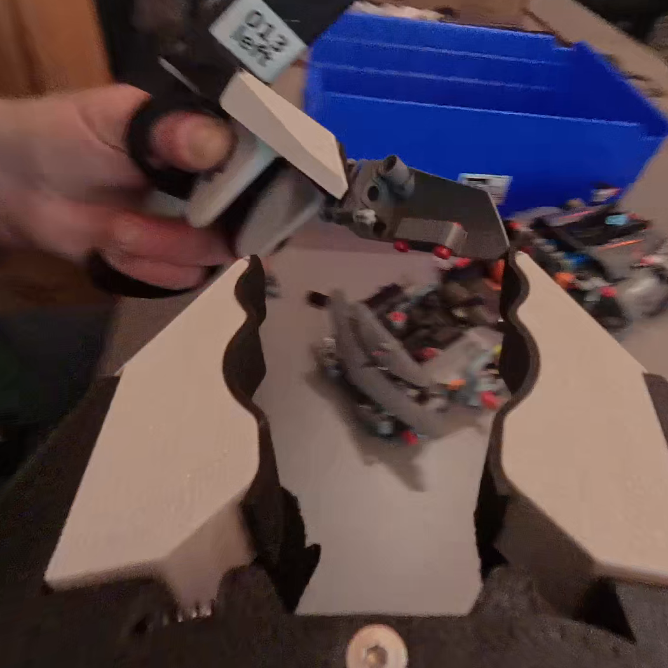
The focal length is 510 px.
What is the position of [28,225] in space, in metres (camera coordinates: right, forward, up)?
(-0.144, 0.257, 0.053)

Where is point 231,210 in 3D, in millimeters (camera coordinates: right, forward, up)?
(-46, 238, 58)

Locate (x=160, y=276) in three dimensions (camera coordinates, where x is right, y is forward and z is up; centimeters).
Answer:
(-8.0, 25.1, 2.9)

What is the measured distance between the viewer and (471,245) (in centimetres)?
13.4

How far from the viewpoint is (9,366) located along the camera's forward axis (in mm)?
269

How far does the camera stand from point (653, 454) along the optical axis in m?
0.073

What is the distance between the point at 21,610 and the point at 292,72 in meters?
0.670

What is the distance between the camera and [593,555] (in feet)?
0.200

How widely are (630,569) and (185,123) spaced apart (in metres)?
0.194

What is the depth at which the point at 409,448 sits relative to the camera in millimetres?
284

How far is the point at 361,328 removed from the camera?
0.293 meters

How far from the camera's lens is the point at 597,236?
329 mm

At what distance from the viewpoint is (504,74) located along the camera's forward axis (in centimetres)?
52.7

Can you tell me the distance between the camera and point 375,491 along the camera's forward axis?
0.875 ft
